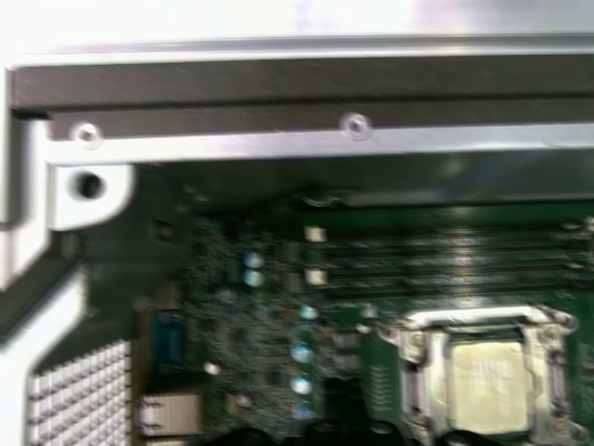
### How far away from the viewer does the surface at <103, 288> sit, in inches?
4 in

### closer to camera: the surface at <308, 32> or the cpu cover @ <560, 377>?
The cpu cover @ <560, 377>

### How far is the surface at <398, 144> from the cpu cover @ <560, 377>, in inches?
8 in

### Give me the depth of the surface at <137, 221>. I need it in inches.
5 in

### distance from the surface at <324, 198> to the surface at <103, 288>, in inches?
5 in

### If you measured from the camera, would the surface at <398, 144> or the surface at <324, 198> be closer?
The surface at <398, 144>

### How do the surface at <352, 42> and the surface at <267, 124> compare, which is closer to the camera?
The surface at <267, 124>

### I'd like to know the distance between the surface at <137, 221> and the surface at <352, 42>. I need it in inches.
8 in

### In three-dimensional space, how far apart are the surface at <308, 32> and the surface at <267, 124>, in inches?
8 in

